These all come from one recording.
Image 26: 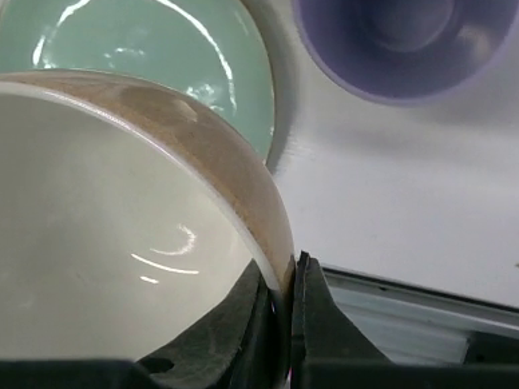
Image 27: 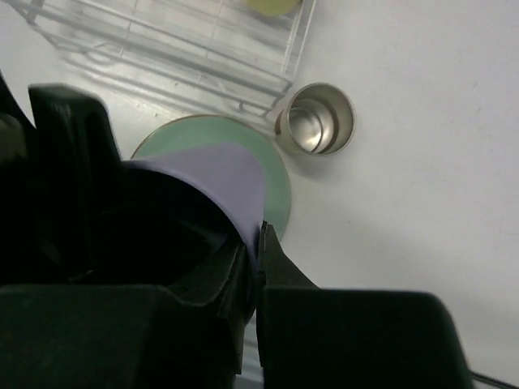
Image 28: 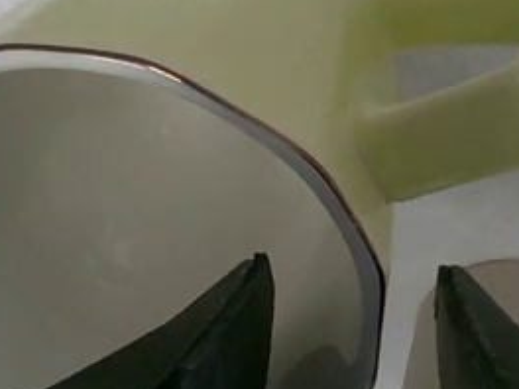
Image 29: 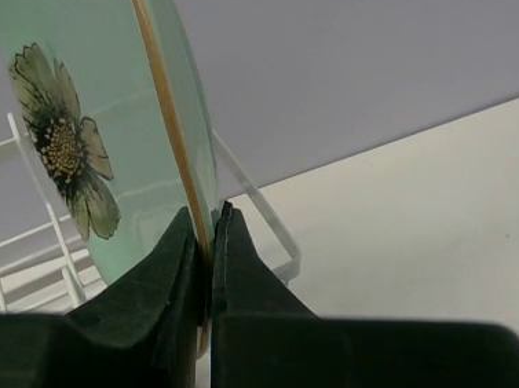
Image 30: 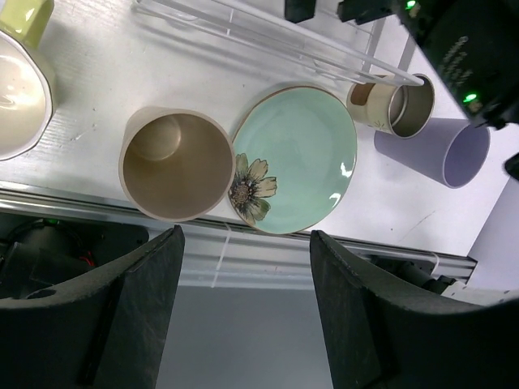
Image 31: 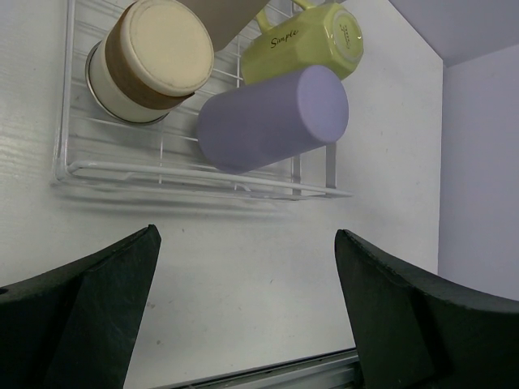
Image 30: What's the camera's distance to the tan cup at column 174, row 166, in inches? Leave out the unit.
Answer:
13.1
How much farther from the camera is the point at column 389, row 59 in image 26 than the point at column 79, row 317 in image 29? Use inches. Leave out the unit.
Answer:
8.7
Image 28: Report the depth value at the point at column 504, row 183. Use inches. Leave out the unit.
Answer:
8.7
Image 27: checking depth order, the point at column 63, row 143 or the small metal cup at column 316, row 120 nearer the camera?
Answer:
point at column 63, row 143
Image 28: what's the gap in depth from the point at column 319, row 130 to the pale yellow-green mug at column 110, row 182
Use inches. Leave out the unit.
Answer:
2.8
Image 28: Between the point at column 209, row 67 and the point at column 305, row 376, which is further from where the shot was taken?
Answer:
point at column 305, row 376
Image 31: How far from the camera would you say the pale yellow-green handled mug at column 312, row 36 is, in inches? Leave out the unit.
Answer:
11.0
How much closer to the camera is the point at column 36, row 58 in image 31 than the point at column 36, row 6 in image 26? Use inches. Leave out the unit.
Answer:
3.2
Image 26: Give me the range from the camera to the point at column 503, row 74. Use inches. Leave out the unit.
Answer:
12.0
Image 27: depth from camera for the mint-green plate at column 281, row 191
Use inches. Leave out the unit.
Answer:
15.5
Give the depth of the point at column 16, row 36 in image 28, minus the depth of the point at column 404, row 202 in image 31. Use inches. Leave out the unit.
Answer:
-22.6
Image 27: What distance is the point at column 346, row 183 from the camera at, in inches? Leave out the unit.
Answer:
17.1
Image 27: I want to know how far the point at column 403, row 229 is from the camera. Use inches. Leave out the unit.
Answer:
17.9
